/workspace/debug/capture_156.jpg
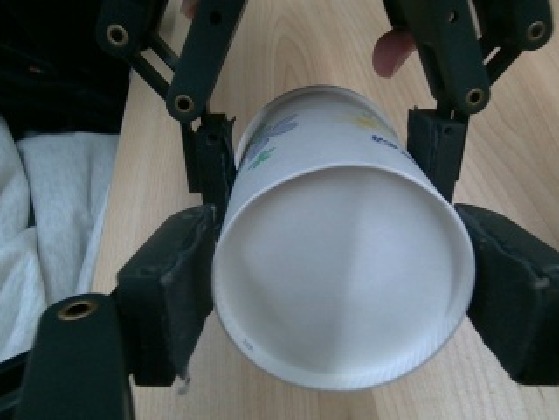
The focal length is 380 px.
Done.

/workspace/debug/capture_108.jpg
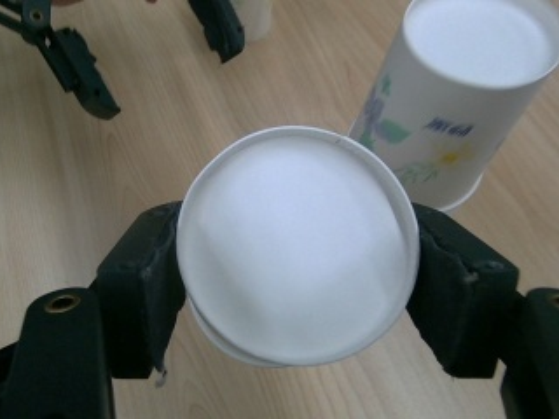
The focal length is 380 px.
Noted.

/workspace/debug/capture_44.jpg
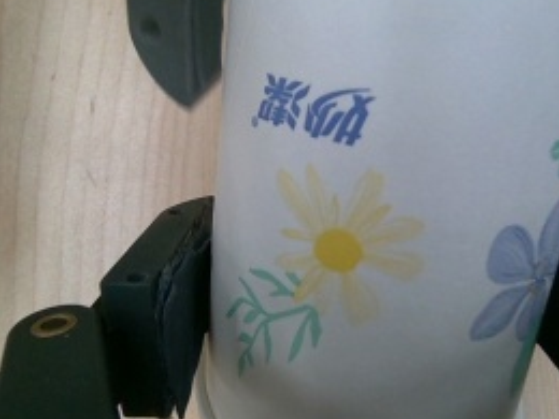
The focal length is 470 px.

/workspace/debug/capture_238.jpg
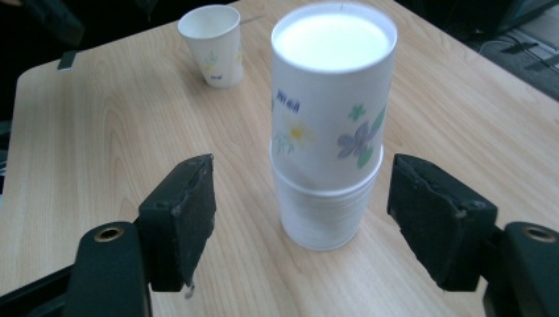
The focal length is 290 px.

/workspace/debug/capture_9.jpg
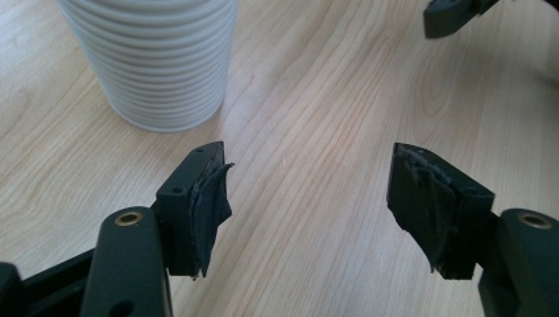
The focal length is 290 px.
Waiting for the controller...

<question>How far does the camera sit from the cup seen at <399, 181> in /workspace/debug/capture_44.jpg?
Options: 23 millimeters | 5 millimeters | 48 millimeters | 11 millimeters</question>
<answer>48 millimeters</answer>
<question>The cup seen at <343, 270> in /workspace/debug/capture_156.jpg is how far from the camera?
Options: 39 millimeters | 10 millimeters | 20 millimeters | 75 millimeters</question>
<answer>75 millimeters</answer>
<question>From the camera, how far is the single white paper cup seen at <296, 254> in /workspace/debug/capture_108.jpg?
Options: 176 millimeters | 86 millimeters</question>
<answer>86 millimeters</answer>
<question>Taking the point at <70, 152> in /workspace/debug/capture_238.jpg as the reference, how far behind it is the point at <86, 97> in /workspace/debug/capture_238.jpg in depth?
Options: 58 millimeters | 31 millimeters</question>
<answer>58 millimeters</answer>
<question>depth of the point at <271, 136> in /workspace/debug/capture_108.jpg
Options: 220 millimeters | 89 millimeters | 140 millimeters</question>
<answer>89 millimeters</answer>
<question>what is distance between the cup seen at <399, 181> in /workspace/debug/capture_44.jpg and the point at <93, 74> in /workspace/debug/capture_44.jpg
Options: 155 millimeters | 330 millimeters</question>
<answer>155 millimeters</answer>
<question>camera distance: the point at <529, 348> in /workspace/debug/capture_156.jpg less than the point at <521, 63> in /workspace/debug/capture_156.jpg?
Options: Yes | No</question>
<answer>Yes</answer>
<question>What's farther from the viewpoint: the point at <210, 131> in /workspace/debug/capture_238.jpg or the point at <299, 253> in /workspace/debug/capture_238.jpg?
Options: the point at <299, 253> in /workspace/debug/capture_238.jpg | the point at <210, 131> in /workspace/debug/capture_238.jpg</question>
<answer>the point at <210, 131> in /workspace/debug/capture_238.jpg</answer>
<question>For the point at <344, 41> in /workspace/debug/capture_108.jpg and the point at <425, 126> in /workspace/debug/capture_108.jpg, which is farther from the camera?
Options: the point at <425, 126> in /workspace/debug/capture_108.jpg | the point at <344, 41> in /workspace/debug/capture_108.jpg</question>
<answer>the point at <344, 41> in /workspace/debug/capture_108.jpg</answer>
